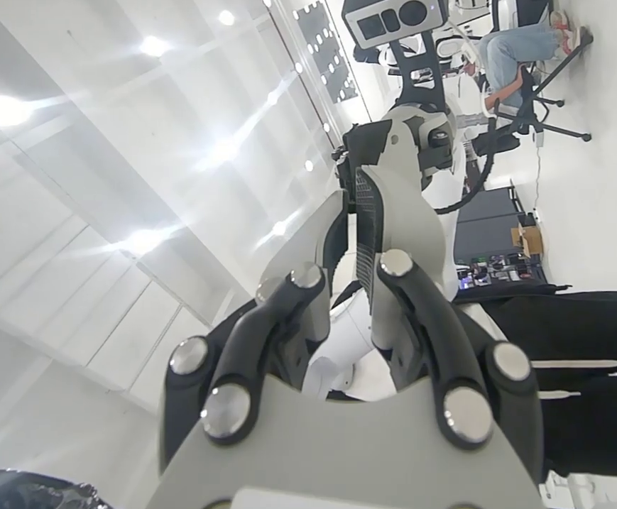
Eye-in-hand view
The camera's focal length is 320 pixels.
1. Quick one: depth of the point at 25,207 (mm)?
Approximately 4054 mm.
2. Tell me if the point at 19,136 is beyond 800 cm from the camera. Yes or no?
No.
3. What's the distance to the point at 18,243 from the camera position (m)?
Approximately 4.035 m.
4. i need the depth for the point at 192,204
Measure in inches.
Approximately 193.7 in.
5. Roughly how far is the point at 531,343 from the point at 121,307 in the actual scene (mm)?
Approximately 5015 mm.
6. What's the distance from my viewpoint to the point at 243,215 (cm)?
Approximately 553.9 cm.
